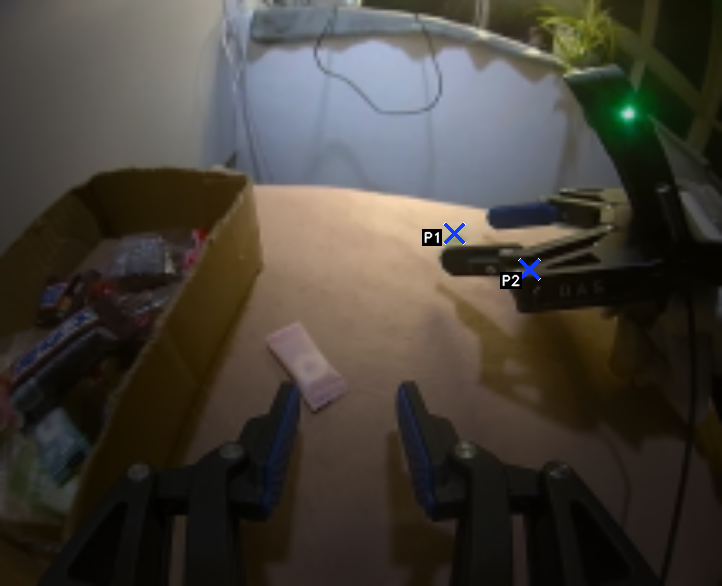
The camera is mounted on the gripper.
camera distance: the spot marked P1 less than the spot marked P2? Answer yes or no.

no

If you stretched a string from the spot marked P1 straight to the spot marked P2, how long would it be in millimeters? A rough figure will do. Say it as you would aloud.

one hundred ten millimetres

